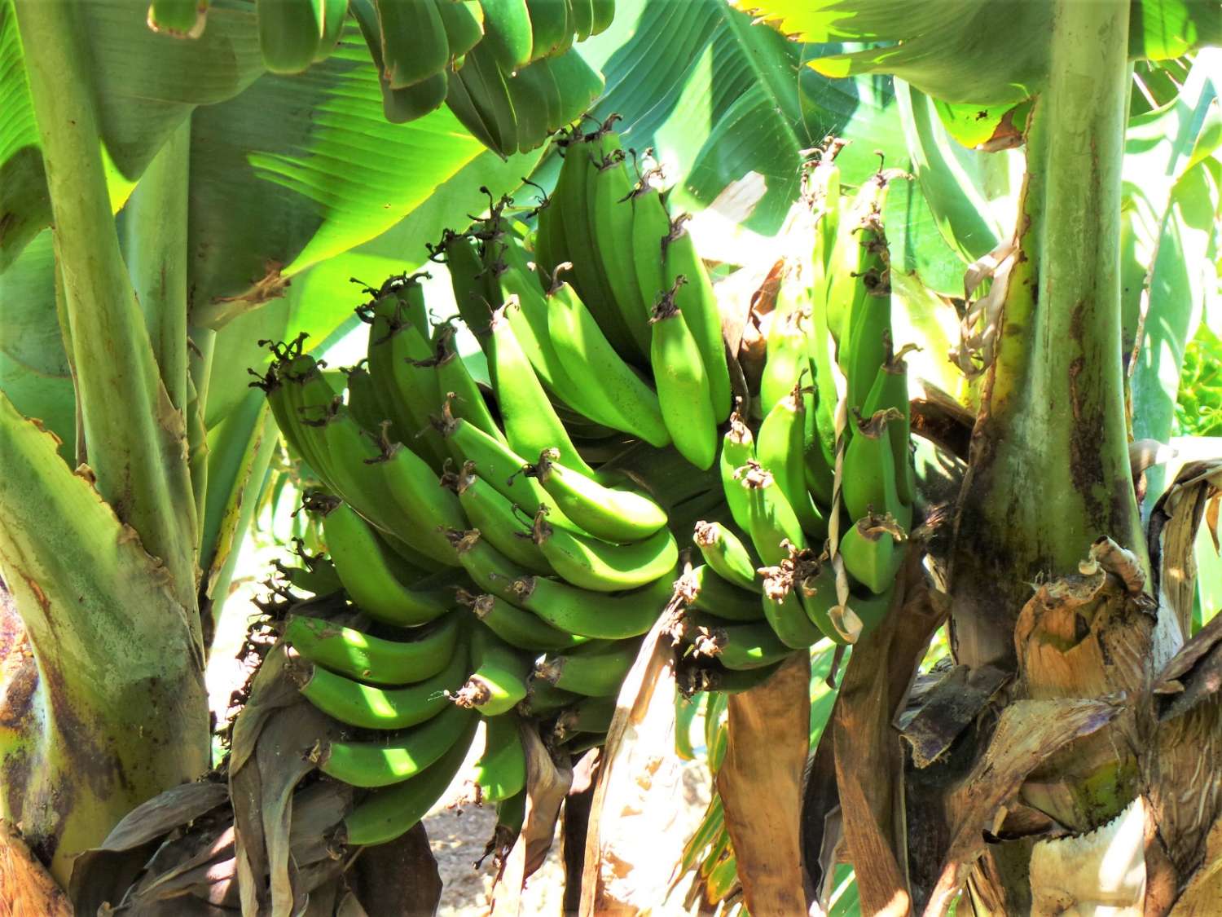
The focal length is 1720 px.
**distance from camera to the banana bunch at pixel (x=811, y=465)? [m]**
about 1.391 m

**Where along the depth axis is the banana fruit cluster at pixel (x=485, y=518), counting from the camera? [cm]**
about 135.7 cm

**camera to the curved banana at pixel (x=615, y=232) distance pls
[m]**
about 1.429 m

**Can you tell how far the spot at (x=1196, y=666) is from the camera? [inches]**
about 54.4 in

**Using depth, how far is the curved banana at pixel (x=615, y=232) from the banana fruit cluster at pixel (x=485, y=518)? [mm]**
about 266 mm

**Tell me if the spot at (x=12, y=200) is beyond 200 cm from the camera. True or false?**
false

